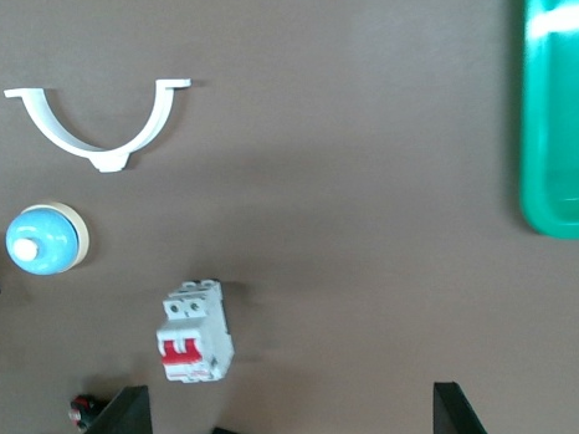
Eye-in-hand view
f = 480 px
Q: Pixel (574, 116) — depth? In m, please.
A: 0.361 meters.
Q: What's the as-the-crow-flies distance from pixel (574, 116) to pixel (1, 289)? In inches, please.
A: 21.1 inches.
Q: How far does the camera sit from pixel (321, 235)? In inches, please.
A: 16.5 inches.
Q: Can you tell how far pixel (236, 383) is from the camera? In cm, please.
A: 46.9 centimeters.
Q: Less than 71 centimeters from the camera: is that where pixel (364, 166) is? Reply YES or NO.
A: YES.
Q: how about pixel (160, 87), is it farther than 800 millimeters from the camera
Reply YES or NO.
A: NO.
